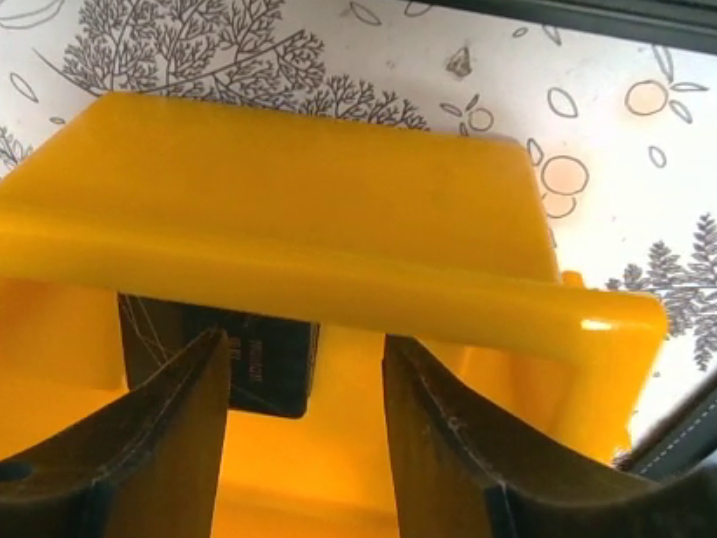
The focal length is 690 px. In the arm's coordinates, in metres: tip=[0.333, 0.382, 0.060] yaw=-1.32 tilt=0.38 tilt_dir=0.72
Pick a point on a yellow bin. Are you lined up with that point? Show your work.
Yellow bin: pixel (367, 231)
Going straight down, the gripper lands at: (332, 256)
Error right in the picture: about 0.014 m
Error up in the picture: about 0.039 m
Picture right, in the arm's axes = (cos(yaw), sin(yaw)) = (cos(-1.32), sin(-1.32)) = (0.248, -0.969)
Picture up, in the arm's axes = (-sin(yaw), cos(yaw)) = (0.969, 0.248)
Move = error right * picture right + error up * picture up = 0.014 * (0.248, -0.969) + 0.039 * (0.969, 0.248) = (0.041, -0.004) m
Goal = tip + move = (0.333, 0.382) + (0.041, -0.004) = (0.374, 0.378) m
Distance to move = sqrt(0.041^2 + (-0.004)^2) = 0.041 m
Lined up (within 0.02 m)? 0.041 >= 0.02, so no
